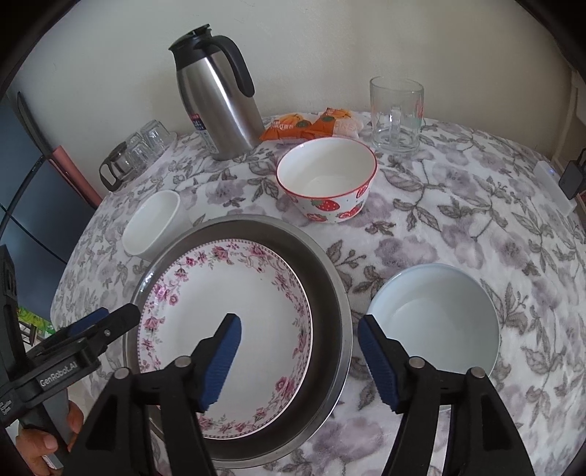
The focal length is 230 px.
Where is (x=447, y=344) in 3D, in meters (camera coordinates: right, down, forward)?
(0.132, 0.076, 0.156)

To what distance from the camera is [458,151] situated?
28.4cm

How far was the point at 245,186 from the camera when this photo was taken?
12.88 inches

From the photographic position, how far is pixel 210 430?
13.0 centimetres

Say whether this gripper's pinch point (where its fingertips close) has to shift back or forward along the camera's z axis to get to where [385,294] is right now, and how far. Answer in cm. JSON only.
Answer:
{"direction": "forward", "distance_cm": 3.3}

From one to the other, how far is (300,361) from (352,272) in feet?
0.37

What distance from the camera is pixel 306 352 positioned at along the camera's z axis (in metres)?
0.15

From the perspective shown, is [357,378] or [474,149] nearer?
[357,378]

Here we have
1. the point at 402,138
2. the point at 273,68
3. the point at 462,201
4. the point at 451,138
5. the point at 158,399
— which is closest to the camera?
the point at 158,399

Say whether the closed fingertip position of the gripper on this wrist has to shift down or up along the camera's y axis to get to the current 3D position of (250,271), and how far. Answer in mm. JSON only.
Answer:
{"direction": "up", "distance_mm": 23}

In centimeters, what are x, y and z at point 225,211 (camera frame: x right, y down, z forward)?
(-10.9, -7.0, 32.4)

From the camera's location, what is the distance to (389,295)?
0.16 meters

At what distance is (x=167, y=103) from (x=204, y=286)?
0.65 metres

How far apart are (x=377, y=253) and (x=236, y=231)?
0.492ft

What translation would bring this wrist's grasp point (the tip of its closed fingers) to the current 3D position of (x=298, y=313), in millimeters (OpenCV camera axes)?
(0, 7, 45)

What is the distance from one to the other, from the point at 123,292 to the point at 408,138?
52.2 cm

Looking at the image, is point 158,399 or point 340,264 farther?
point 340,264

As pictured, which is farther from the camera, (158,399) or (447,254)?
(447,254)

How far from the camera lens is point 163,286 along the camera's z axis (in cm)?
21.2

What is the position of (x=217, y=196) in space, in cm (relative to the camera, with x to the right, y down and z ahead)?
(-13.1, -10.1, 34.2)

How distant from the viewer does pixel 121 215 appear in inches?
16.90

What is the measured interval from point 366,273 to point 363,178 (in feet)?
0.39

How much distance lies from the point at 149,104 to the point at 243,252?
2.337ft

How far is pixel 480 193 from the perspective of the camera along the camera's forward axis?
0.23 metres

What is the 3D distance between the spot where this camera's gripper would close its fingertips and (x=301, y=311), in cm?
4.0

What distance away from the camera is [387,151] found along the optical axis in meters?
0.30

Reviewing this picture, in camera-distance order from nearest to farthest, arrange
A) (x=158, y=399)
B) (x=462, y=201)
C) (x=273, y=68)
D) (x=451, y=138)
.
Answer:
(x=158, y=399) < (x=462, y=201) < (x=451, y=138) < (x=273, y=68)
